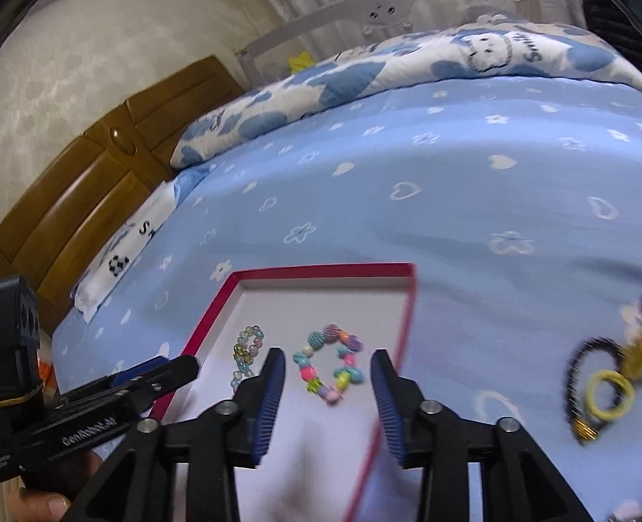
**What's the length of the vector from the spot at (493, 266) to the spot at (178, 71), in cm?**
About 177.3 cm apart.

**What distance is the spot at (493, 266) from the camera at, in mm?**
The depth is 194 mm.

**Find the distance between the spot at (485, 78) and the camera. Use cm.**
Roughly 54.3 cm from the viewpoint.

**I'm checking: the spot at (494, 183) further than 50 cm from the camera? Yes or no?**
No

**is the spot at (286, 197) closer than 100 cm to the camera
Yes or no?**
Yes

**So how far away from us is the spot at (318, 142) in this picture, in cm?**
Somewhere near 58.4 cm.

